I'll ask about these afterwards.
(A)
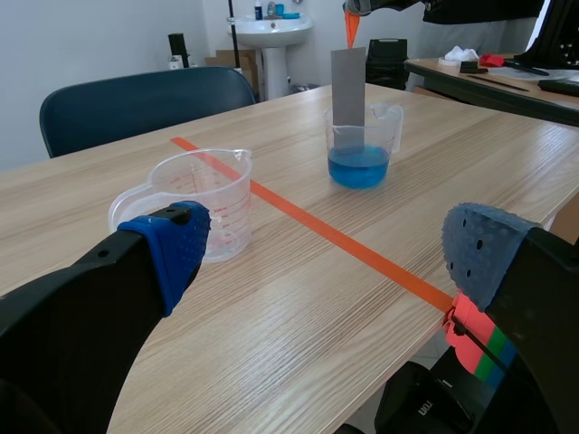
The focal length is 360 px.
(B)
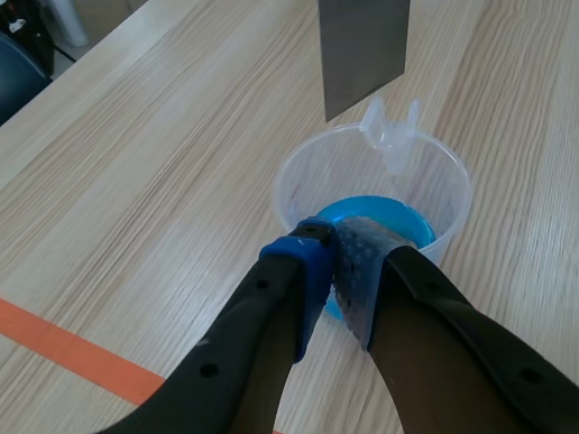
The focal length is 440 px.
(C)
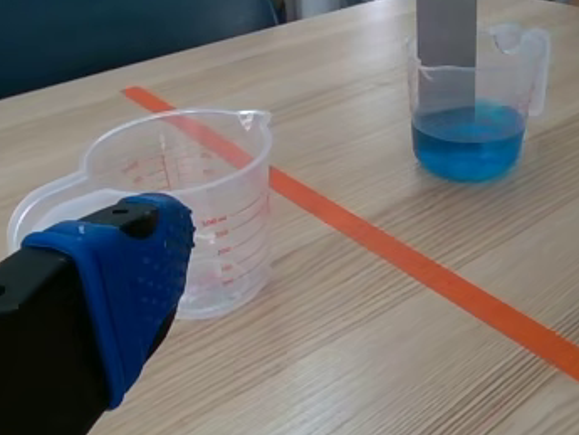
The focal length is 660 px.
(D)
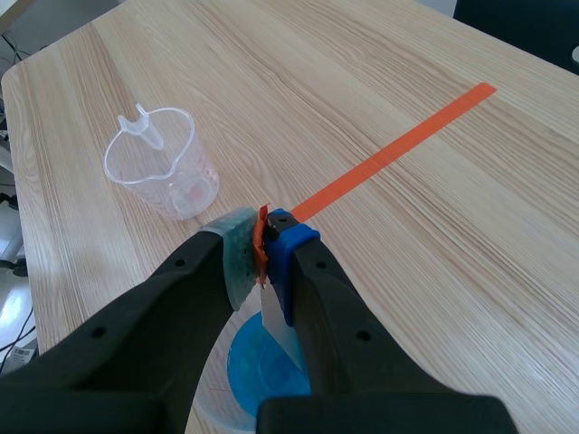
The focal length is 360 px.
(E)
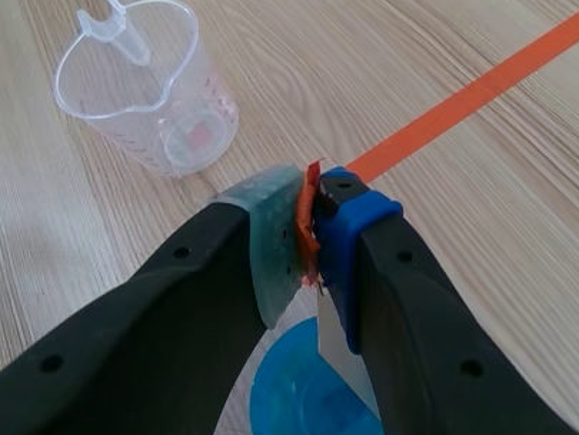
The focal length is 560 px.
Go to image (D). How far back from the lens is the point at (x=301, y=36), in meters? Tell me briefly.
About 0.505 m.
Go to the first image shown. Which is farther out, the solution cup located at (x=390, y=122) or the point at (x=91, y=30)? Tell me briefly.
The point at (x=91, y=30) sits farther back.
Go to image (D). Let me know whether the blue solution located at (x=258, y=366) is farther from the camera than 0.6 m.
nope
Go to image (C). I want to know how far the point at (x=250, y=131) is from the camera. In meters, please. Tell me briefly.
That's 0.352 m.
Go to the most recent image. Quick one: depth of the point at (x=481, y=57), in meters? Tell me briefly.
Looks like 0.355 m.
